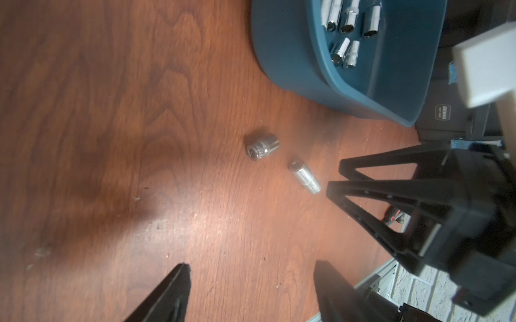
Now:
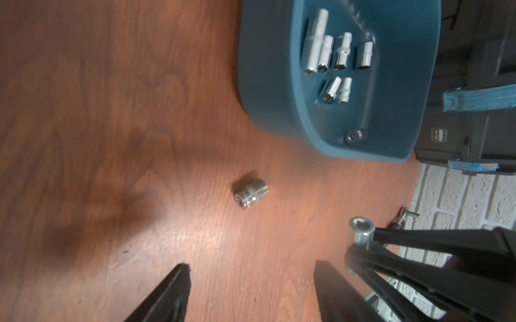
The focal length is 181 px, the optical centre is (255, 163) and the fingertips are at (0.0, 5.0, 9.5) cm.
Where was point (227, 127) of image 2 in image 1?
[240, 77]
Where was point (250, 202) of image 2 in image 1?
[262, 154]
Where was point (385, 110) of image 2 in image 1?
[391, 79]
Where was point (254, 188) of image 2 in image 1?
[266, 141]
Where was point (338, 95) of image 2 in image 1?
[346, 58]
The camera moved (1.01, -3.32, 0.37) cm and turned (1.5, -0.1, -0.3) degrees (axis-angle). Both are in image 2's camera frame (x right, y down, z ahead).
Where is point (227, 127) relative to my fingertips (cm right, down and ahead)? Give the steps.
Match in image 1: (240, 77)
Lens distortion: small
With the camera's turn undone = (240, 77) rotated by (-1.5, 0.1, 0.3) degrees = (241, 83)
Disparity in y = 83 − 127 = -44 px
Pixels from centre = 83 − 163 = -80 px
Depth = (focal length × move down − pixels from centre × move ahead) / disparity = (181 × (-3.32) − (-80) × 0.37) / (-44) = (-600.92 − (-29.6)) / (-44) = -571.32 / (-44) = 13.0 cm
Right of the camera ≈ -2.0 cm
Down from the camera ≈ -2.4 cm
Offset = (right, down, depth) − fingertips = (-2.0, -2.4, 13.0) − (0.0, 5.0, 9.5) = (-2.0, -7.4, 3.5) cm
Between the fingers? no
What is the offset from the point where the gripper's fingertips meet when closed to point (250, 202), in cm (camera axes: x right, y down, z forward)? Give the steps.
Match in image 1: (262, 154)
Lens distortion: small
With the camera's turn undone = (262, 154) rotated by (-1.5, 0.1, 0.3) degrees = (262, 159)
Disparity in y = 159 − 202 = -43 px
Pixels from centre = 159 − 163 = -4 px
Depth = (focal length × move down − pixels from centre × move ahead) / disparity = (181 × (-3.32) − (-4) × 0.37) / (-43) = (-600.92 − (-1.48)) / (-43) = -599.44 / (-43) = 13.9 cm
Right of the camera ≈ -0.4 cm
Down from the camera ≈ 2.8 cm
Offset = (right, down, depth) − fingertips = (-0.4, 2.8, 13.9) − (0.0, 5.0, 9.5) = (-0.4, -2.2, 4.4) cm
Between the fingers? no
